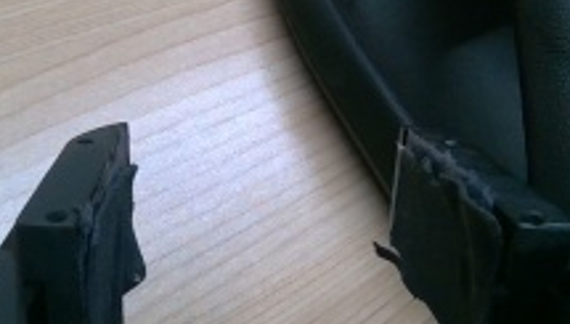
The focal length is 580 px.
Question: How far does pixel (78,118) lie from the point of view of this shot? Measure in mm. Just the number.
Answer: 155

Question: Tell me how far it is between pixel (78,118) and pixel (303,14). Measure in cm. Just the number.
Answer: 7.6

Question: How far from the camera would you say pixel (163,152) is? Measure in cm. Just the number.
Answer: 16.1

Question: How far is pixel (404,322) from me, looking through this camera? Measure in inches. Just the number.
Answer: 6.6

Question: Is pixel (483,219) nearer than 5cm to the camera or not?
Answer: no

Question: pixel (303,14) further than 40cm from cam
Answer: no

